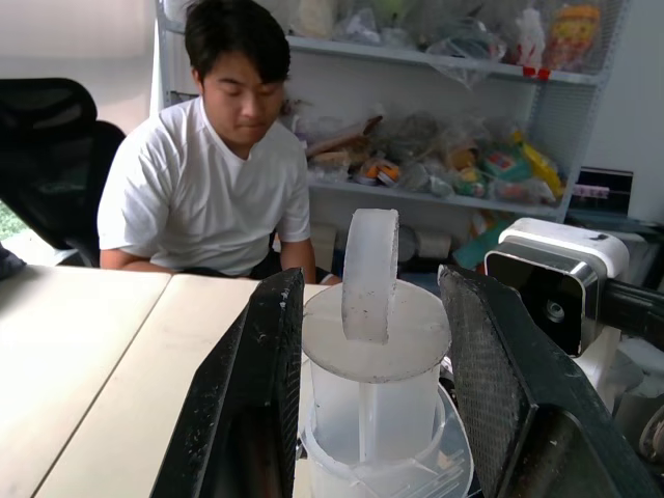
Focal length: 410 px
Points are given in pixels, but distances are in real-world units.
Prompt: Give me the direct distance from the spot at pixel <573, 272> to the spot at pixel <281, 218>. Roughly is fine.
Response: I'd say 97 centimetres.

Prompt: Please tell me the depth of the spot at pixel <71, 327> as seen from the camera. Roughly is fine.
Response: About 47 centimetres.

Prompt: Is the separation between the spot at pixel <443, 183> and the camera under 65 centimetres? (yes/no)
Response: No

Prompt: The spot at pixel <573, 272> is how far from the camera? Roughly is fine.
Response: The spot at pixel <573, 272> sits about 14 centimetres away.

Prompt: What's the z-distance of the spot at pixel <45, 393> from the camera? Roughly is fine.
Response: 38 centimetres.

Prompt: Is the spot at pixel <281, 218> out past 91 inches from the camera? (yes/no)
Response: No

